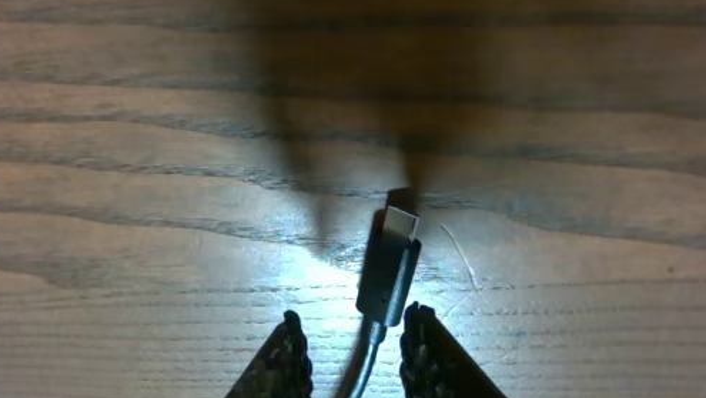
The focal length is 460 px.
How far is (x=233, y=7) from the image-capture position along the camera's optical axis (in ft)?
0.32

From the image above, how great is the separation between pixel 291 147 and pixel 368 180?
2.0 centimetres

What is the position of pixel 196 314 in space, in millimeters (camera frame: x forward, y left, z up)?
(129, 44, -32)

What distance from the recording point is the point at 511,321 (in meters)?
0.12

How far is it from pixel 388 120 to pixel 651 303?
0.271 ft

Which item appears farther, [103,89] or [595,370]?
[595,370]

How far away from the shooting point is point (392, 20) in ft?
0.31

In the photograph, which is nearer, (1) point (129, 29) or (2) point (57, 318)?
(1) point (129, 29)

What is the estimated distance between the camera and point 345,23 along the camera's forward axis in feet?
0.32

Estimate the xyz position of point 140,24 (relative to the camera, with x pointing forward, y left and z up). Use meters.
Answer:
(0.098, 0.046, 0.038)

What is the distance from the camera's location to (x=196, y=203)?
115mm

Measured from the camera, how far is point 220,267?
122mm

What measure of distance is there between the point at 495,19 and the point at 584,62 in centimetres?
2.1

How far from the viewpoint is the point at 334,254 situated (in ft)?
0.39

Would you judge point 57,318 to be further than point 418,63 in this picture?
Yes

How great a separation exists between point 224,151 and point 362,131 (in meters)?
0.03

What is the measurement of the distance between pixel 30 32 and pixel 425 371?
11.1 centimetres

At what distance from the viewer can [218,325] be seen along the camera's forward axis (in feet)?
0.43

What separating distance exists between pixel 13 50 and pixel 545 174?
0.409 feet

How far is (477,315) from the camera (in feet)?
0.41

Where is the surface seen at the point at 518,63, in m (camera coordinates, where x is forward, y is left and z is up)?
(0.098, -0.035, 0.029)
